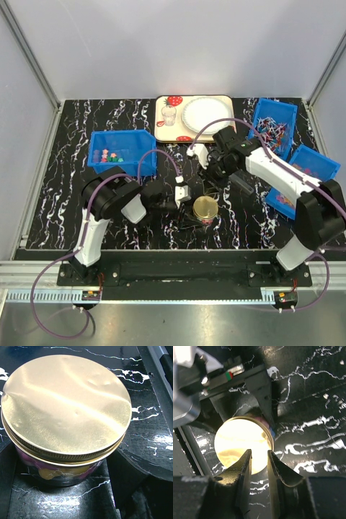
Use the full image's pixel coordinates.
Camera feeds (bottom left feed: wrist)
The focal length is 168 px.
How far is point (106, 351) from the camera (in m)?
0.252
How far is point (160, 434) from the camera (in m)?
0.183
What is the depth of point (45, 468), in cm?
10.7
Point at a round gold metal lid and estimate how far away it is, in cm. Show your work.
Pixel: (65, 407)
Endpoints: (3, 391), (130, 418)
Apparent size = √((130 - 3)² + (418 - 391)²) = 130 px
Actual size ≈ 7.7 cm
Distance = focal length · actual size / apparent size = 168 · 7.7 / 130 = 10.0 cm
